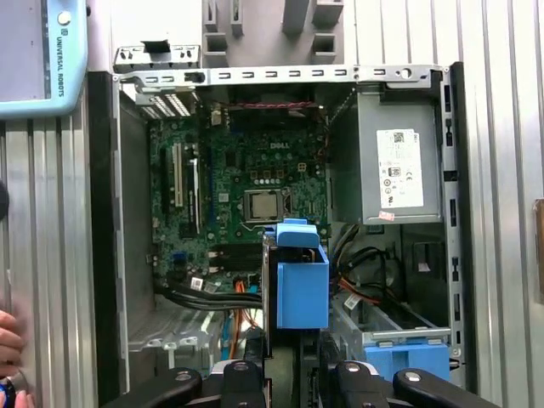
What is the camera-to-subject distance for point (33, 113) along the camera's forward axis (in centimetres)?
44.6

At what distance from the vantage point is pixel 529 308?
49.6 centimetres

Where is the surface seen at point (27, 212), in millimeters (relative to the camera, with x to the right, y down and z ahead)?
(-350, 5, 475)

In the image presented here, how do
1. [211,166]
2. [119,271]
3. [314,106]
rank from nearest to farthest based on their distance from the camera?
1. [119,271]
2. [314,106]
3. [211,166]

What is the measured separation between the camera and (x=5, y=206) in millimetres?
472

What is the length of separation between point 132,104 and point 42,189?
21.2cm

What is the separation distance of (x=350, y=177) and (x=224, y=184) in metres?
0.179

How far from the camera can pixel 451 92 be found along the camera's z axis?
12.82 inches

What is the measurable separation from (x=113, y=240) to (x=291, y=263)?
23.7cm

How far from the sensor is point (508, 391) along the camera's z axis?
0.496 meters

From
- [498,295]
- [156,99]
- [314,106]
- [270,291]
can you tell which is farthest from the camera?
[498,295]

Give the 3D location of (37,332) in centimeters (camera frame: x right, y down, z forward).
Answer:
(-33.6, 17.8, 47.6)

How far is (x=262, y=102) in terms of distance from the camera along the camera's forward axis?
329 millimetres

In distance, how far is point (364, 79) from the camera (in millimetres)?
318

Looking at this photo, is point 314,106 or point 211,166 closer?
point 314,106

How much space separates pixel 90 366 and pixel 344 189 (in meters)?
0.433

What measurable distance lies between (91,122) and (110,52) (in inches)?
9.34

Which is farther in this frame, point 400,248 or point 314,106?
point 400,248

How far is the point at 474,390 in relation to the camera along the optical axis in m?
0.325

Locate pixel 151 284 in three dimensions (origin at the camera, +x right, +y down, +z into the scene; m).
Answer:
(-0.164, 0.104, 0.456)

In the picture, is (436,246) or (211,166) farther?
(211,166)

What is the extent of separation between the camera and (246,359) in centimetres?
11.7

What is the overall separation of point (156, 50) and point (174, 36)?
0.157m
